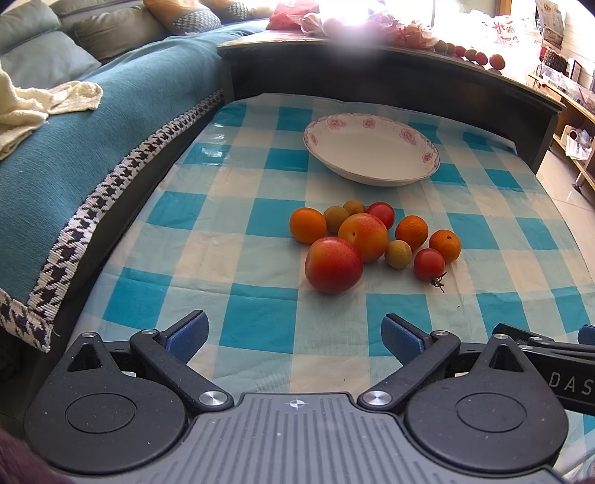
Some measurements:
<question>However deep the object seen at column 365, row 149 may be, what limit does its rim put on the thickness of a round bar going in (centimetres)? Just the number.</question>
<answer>18</answer>
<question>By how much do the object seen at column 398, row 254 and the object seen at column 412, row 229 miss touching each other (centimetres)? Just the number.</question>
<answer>1</answer>
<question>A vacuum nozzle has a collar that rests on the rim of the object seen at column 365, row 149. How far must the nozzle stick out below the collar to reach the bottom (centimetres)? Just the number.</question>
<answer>3</answer>
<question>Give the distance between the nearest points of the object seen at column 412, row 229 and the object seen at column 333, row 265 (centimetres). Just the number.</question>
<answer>6</answer>
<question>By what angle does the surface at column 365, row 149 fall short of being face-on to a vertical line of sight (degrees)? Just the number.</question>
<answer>3</answer>
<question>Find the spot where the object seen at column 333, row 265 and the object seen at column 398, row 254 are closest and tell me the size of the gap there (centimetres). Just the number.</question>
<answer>4</answer>
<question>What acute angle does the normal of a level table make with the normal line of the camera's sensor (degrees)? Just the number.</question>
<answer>41</answer>
